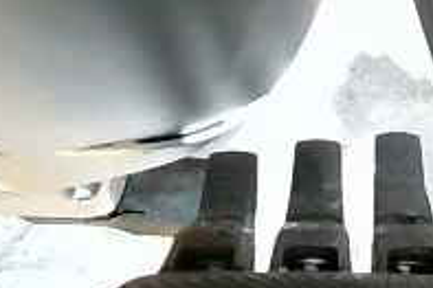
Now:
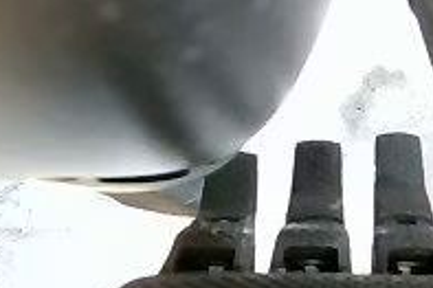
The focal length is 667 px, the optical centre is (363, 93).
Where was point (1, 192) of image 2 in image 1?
[7, 244]
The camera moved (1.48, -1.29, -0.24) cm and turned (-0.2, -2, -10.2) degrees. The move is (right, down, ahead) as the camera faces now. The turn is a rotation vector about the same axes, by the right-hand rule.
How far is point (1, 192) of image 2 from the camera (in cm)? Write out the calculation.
Match in image 1: (7, 244)
Lens distortion: small
Corrected for the turn = (7, 244) rotated by (0.2, 2, 10.2) degrees = (16, 177)
Shift in x = 16 - 1 = 15 px
Pixels from centre = 16 - 363 = -347 px
Depth = (focal length * move right - pixels from centre * move ahead) / shift = (667 * 1.48 - (-347) * (-0.24)) / 15 = (987.16 - 83.28) / 15 = 903.88 / 15 = 60.3 cm
